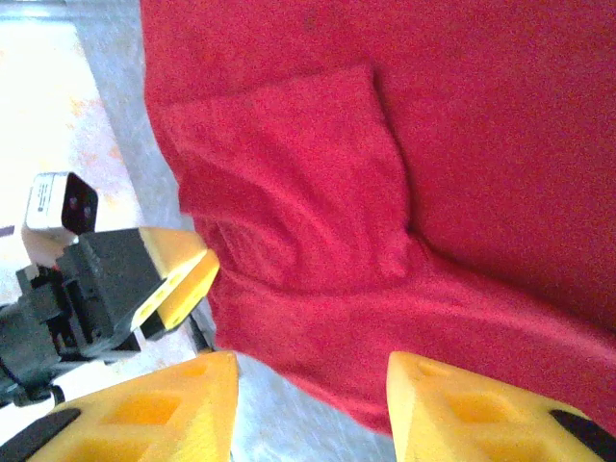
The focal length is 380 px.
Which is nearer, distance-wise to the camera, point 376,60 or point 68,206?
point 376,60

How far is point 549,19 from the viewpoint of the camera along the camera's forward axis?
11.6 cm

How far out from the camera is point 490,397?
69mm

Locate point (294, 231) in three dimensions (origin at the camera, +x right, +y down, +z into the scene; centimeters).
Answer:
(-1.2, 0.2, 24.7)

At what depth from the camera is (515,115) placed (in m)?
0.132

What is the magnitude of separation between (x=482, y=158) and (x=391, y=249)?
65 millimetres

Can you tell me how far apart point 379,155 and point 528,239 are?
0.075m

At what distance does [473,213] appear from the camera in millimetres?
155

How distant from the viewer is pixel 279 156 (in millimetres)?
227

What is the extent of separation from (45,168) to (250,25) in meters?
0.417

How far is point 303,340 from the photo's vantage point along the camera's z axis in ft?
0.930

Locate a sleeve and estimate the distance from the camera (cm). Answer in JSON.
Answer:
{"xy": [289, 183], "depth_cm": 22.9}

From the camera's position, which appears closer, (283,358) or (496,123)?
(496,123)

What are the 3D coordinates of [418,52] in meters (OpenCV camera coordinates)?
(0.043, -0.071, 0.150)

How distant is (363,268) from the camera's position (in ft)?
0.686

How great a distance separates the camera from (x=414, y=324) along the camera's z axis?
0.195 m

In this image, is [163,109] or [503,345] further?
[163,109]
